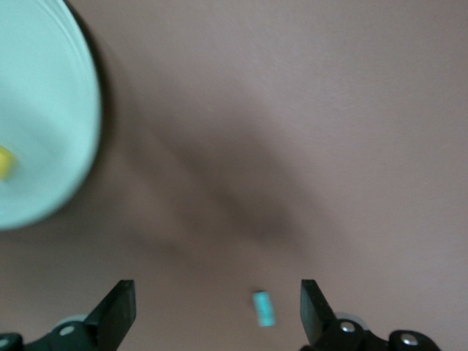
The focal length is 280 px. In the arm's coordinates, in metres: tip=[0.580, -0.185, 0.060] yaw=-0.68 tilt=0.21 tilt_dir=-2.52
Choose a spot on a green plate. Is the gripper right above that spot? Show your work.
Green plate: pixel (49, 87)
Where the gripper would land: (228, 231)
Offset right in the image ≈ -0.127 m
Offset up in the image ≈ 0.114 m
Image right, in the arm's axes = (cos(yaw), sin(yaw)) = (cos(-0.68), sin(-0.68)) = (0.778, -0.629)
Image up, in the arm's axes = (-sin(yaw), cos(yaw)) = (0.629, 0.778)
Move = offset right × image right + offset up × image up = -0.127 × (0.778, -0.629) + 0.114 × (0.629, 0.778) = (-0.027, 0.169) m
Goal = tip + move = (0.580, -0.185) + (-0.027, 0.169) = (0.553, -0.016) m
Distance to move = √((-0.027)² + 0.169²) = 0.171 m
Lined up (within 0.02 m)? 0.171 ≥ 0.02, so no
